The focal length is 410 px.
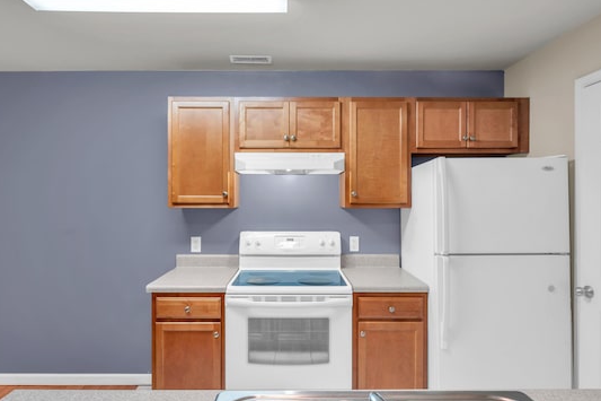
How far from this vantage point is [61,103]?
3107 mm

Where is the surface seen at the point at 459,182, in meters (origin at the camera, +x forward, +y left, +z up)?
(2.32, -0.90, 0.10)

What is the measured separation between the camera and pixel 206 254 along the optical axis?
10.2ft

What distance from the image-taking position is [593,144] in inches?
88.2

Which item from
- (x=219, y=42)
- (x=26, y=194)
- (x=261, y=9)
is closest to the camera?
(x=261, y=9)

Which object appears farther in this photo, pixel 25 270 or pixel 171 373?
pixel 25 270

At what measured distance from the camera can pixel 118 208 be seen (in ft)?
10.2

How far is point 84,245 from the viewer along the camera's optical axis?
122 inches

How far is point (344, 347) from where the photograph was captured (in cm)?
244

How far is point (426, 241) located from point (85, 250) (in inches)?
99.1

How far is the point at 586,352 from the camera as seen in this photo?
2.31 meters

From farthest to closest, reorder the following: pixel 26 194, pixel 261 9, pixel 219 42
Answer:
pixel 26 194 > pixel 219 42 > pixel 261 9

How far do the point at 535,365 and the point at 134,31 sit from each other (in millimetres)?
2998

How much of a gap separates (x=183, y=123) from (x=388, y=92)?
155 cm

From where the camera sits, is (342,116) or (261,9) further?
(342,116)

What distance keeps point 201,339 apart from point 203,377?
229 mm

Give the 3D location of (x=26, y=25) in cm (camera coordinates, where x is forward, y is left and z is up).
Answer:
(233, 159, 101)

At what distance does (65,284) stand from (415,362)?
8.56ft

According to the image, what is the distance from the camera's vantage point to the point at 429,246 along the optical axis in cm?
249

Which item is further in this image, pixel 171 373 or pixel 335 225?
pixel 335 225

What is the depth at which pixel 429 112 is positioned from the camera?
2.79 meters

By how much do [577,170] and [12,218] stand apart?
3.88 metres

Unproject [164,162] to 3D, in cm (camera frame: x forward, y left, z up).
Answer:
(313, 106, 30)
